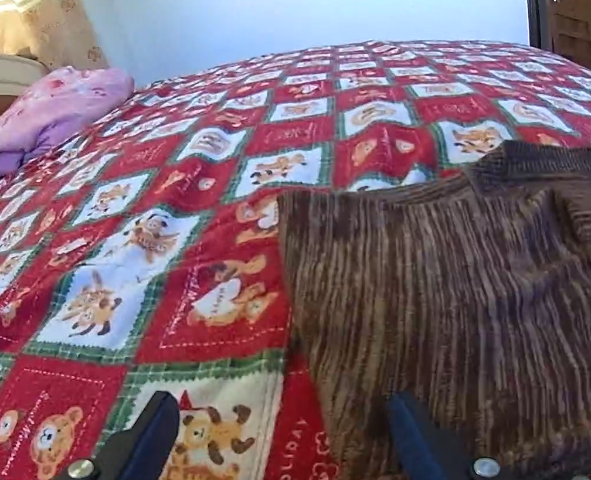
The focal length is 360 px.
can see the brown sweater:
true
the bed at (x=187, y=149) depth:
40 centimeters
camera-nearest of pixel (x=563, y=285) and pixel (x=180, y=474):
pixel (x=180, y=474)
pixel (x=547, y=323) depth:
12 centimeters
